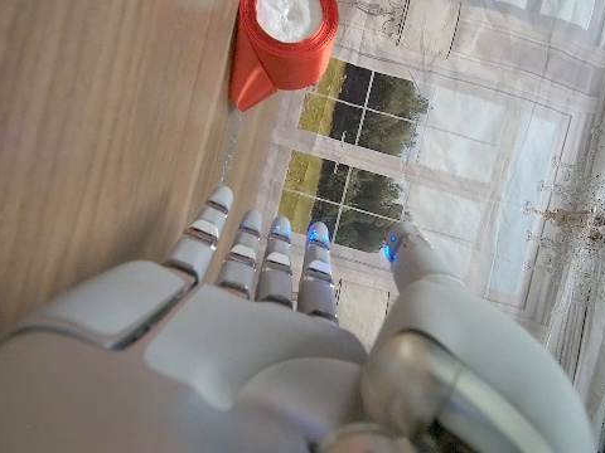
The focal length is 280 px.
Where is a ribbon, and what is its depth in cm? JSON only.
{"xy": [275, 64], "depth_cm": 24.6}
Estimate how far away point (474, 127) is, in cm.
58.8
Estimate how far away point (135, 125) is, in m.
0.146
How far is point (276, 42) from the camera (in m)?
0.237
